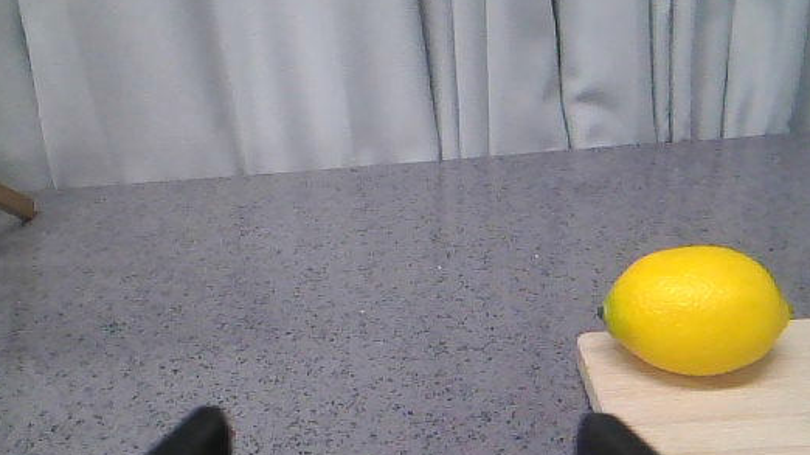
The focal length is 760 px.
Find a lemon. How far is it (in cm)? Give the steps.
Location: (692, 308)
Edge pixels: (658, 367), (736, 250)
Apparent span = √((736 − 658)² + (367 − 250)²) = 141 px
Real span ≈ 7.2 cm
Depth = focal length × real span / apparent span = 760 × 7.2 / 141 = 38.8 cm
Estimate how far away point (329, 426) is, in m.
0.42
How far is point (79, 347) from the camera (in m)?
0.51
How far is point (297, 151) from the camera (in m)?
0.74
